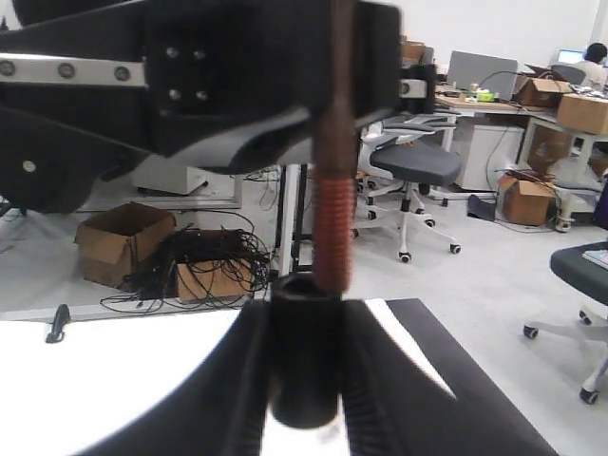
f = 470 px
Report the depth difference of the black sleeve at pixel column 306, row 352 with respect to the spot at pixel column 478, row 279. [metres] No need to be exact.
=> -2.4
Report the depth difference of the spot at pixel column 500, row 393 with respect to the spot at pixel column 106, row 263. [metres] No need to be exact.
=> -1.4
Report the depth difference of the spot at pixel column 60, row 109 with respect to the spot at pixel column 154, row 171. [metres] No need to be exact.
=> -3.0
